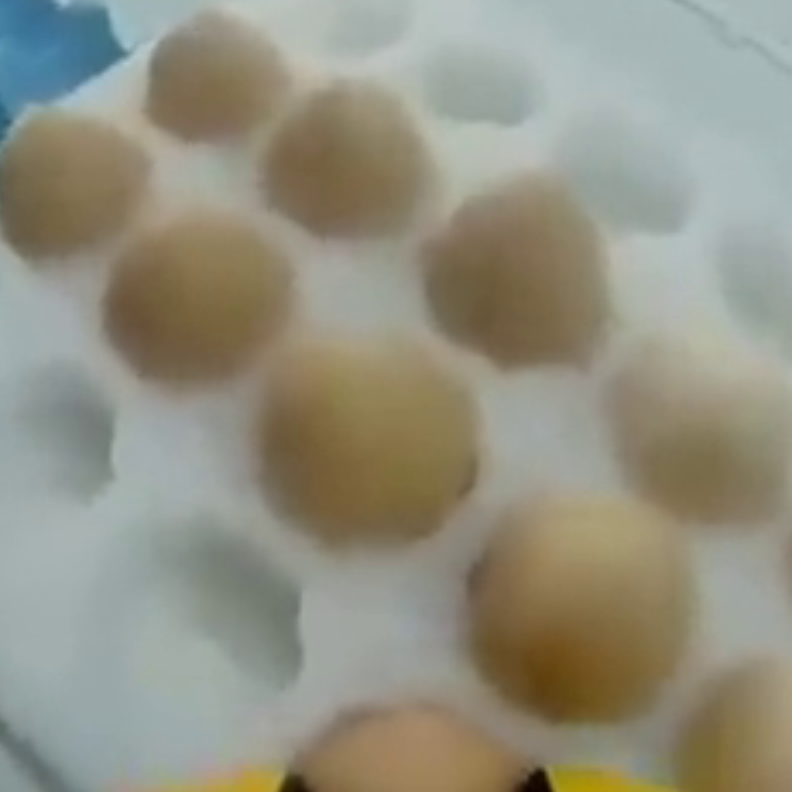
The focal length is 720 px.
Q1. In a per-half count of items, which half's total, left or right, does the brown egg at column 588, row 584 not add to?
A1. left

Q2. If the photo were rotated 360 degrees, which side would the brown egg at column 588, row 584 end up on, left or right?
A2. right

